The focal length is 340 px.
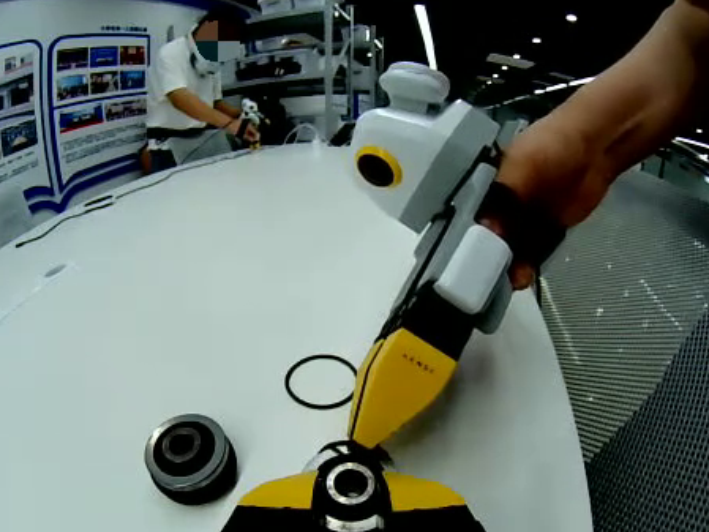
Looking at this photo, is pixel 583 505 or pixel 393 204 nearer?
pixel 583 505

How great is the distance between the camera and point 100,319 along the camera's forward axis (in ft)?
0.779

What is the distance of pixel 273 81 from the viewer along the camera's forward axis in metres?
2.156

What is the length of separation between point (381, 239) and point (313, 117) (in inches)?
94.03

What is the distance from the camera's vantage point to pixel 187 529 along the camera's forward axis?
0.095 m

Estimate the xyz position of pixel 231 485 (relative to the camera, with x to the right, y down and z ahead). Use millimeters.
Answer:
(-57, 98, 120)

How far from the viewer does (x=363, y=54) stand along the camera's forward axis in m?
3.078

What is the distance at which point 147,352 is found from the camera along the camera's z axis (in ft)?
0.661

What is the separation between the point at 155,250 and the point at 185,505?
0.354 meters

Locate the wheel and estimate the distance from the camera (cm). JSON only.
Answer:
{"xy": [351, 488], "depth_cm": 11.0}

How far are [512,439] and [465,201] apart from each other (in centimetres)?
12.5

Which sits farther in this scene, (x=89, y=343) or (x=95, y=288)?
(x=95, y=288)

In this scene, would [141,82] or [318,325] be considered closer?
[318,325]

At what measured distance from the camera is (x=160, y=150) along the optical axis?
1.317m

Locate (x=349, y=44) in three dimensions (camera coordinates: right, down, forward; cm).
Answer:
(-2.4, -202.3, 254.0)

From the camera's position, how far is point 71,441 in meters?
0.123

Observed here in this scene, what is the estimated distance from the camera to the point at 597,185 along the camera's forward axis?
159 millimetres

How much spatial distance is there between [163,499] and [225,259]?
26.9cm

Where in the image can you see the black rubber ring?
(330, 406)
